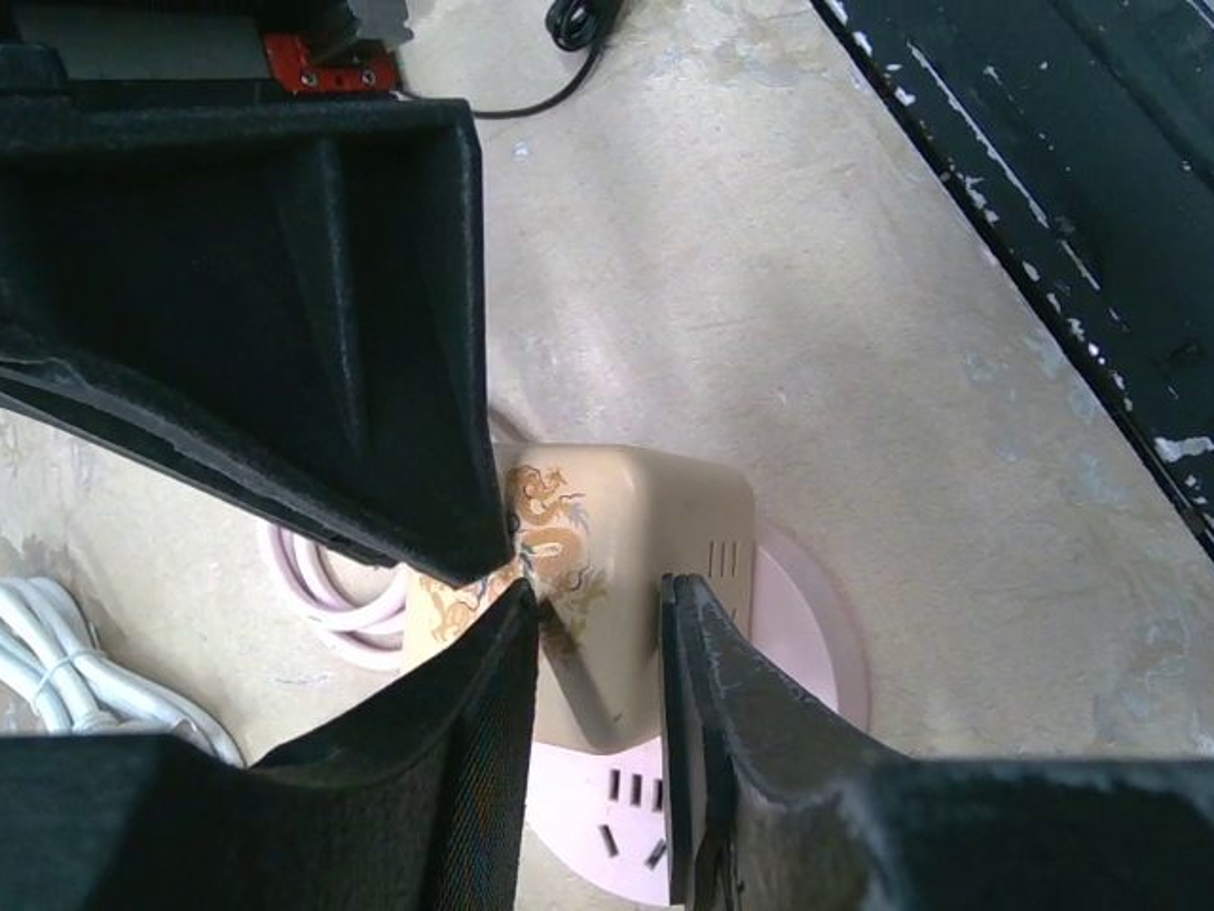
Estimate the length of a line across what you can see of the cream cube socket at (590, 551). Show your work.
Physical size ≈ 5.5 cm
Edge pixels: (547, 743), (614, 447)
Size in the image = sqrt((614 - 547)^2 + (743 - 447)^2) = 303 px
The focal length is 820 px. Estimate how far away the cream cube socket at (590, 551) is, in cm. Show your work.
Depth = focal length * physical size / size in the image = 820 * 5.5 / 303 = 14.9 cm
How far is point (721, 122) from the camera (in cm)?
23.8
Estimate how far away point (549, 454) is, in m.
0.152
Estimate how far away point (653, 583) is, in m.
0.148
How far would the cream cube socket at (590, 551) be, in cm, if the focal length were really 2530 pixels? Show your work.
Depth = focal length * physical size / size in the image = 2530 * 5.5 / 303 = 45.9 cm
